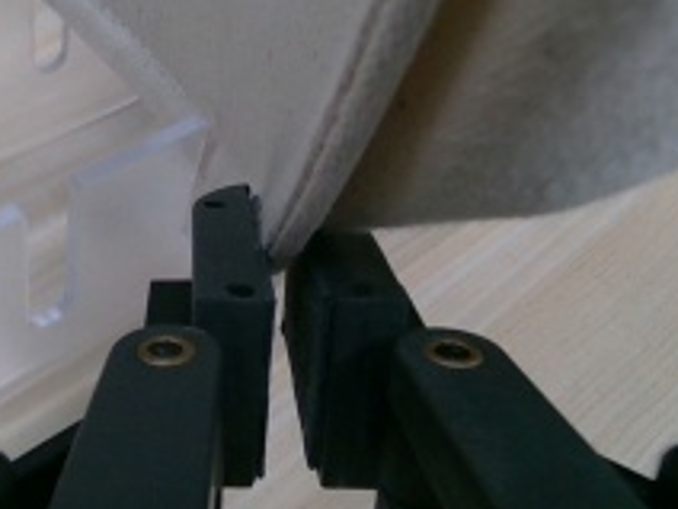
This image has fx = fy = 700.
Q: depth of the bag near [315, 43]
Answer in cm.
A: Somewhere near 9.3 centimeters.
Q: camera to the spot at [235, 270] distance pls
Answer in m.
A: Approximately 0.088 meters.
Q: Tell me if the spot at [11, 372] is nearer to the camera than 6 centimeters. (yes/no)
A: No
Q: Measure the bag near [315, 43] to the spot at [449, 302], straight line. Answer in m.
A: Around 0.127 meters.
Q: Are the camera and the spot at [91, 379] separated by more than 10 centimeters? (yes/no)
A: Yes
